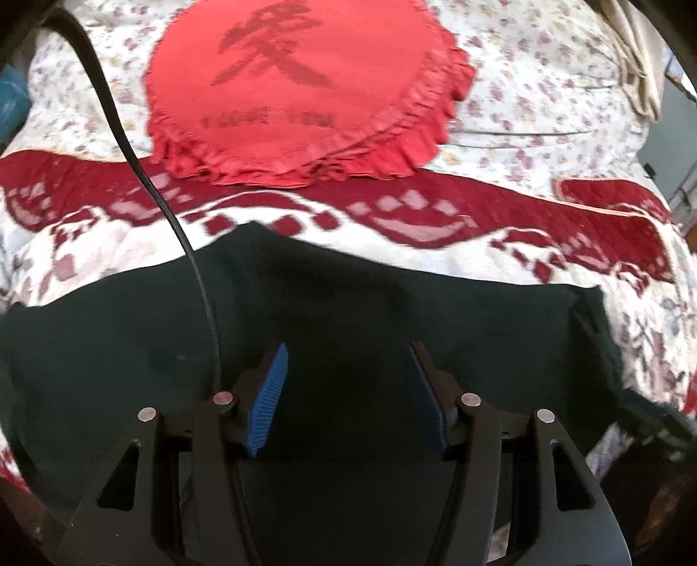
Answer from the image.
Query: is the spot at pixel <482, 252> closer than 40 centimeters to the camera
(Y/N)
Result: Y
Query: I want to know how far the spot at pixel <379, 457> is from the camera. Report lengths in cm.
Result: 11.2 centimeters
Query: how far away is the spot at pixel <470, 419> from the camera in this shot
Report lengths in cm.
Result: 6.7 centimeters
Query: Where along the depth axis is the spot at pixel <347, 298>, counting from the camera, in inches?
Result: 6.1 inches
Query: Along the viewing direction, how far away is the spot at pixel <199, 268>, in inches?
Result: 5.5 inches
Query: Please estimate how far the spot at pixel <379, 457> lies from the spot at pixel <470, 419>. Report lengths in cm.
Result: 6.7 centimeters
